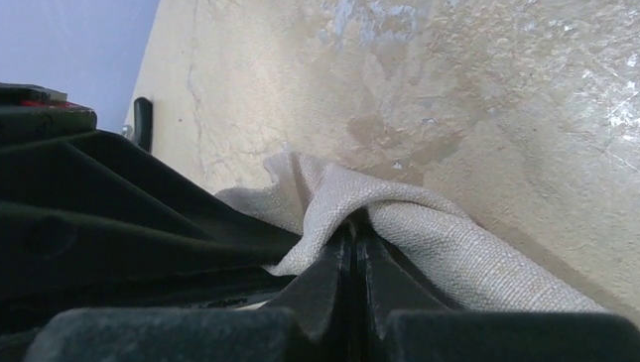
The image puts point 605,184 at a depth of 95 millimeters.
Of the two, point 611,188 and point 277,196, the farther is point 277,196.
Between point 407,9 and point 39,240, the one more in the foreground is point 39,240.
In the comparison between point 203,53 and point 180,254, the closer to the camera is point 180,254.
